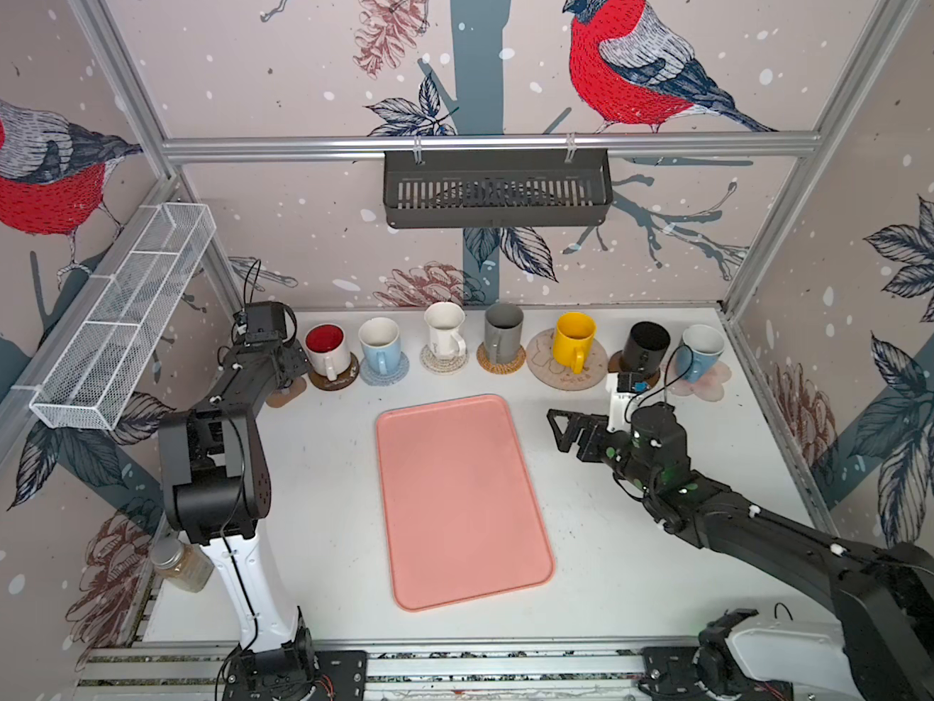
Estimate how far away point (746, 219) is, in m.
1.089
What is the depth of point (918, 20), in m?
0.771
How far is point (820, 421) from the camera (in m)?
0.964
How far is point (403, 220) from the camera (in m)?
0.944
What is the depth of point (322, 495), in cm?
93.0
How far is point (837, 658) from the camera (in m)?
0.485
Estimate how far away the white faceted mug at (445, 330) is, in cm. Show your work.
Opposite edges: (445, 301), (445, 359)
Physical size ≈ 12.2 cm
Size in the image = 359 - 301 = 58 px
Focal length ≈ 520 px
Depth = focal length · physical size / size in the image = 520 · 12.2 / 58 = 109.4 cm
